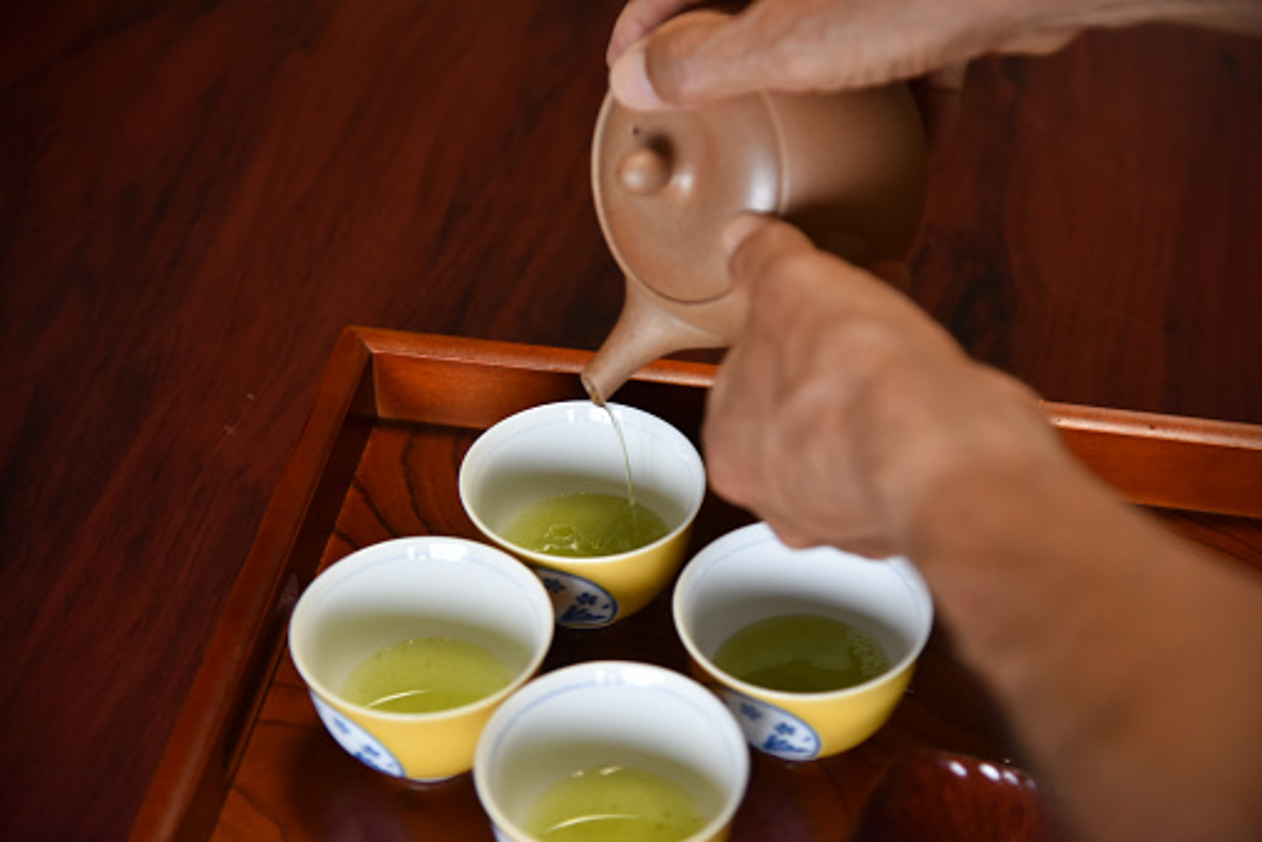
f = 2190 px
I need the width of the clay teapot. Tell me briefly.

120 millimeters or so.

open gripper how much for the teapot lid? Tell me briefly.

Somewhere near 62 millimeters.

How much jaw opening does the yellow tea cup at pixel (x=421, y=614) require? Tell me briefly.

About 82 millimeters, judging by the image.

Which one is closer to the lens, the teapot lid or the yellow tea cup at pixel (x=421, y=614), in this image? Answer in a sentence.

The teapot lid is in front.

